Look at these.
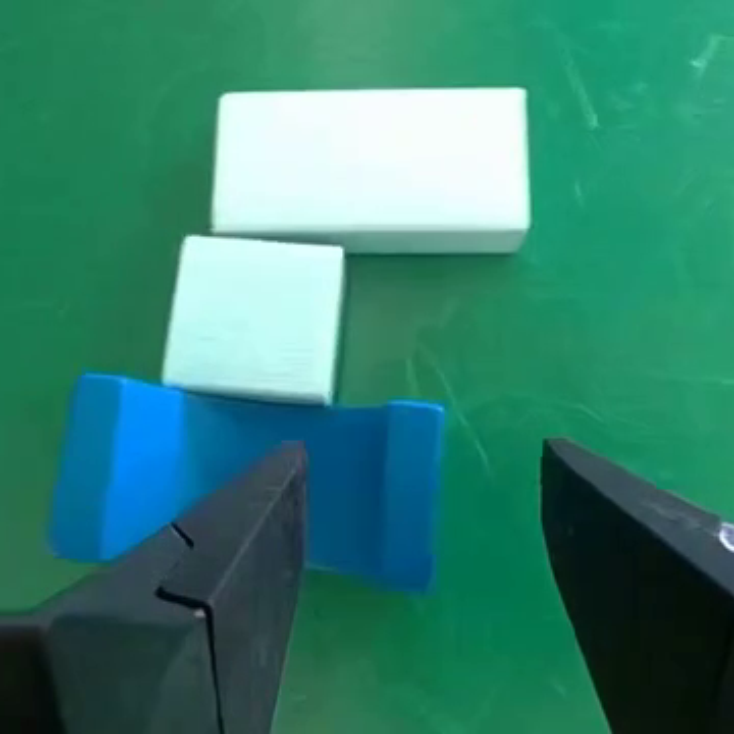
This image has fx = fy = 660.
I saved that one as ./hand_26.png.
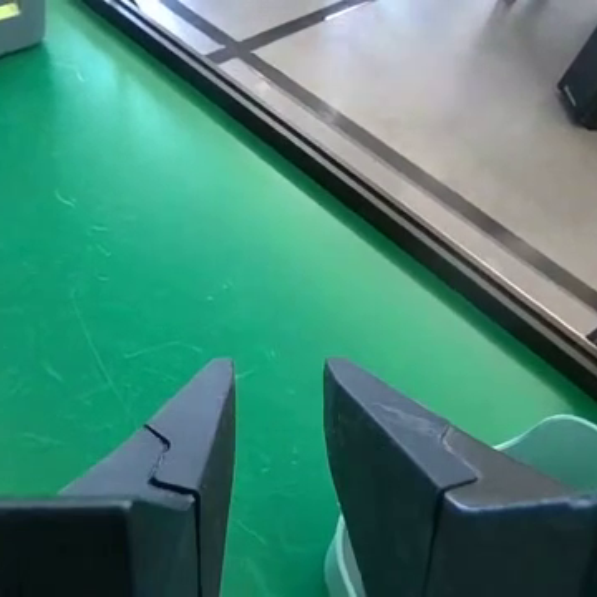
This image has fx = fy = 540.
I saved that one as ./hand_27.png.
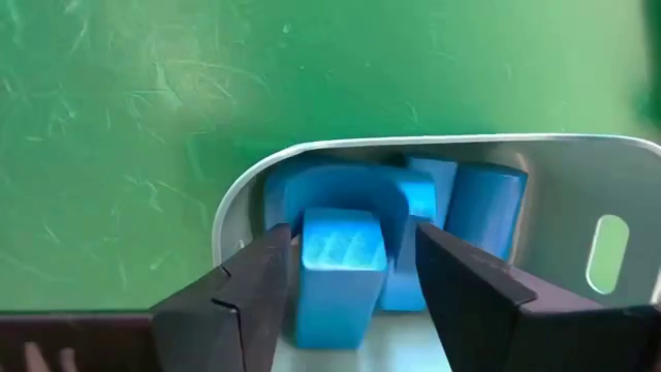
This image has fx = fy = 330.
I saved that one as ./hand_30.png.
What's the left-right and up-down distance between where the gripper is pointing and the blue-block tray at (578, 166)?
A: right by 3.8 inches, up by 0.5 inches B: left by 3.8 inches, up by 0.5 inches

A

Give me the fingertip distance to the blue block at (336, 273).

0.6 inches.

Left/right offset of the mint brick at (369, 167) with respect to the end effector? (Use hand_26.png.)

Left by 0.4 inches.

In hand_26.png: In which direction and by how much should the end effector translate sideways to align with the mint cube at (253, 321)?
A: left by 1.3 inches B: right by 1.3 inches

A

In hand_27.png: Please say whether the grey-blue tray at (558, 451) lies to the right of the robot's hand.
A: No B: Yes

B

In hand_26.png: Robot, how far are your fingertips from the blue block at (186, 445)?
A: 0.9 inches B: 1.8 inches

B

